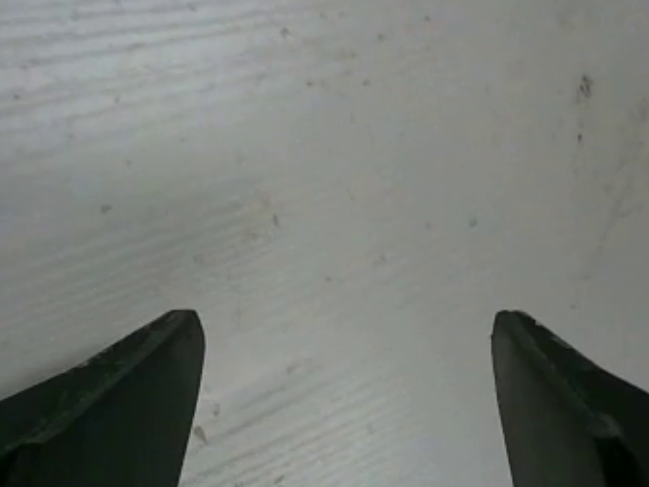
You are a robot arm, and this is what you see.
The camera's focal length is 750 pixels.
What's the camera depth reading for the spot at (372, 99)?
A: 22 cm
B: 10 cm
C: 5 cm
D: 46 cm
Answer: A: 22 cm
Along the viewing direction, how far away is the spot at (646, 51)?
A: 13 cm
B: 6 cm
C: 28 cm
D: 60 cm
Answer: C: 28 cm
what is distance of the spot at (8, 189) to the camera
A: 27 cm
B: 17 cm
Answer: B: 17 cm
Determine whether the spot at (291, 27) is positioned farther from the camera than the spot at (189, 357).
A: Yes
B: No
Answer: A: Yes
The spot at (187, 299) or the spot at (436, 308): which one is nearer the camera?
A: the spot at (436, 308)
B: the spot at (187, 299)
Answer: B: the spot at (187, 299)
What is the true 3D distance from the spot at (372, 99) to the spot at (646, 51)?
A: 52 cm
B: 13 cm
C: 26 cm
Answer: B: 13 cm
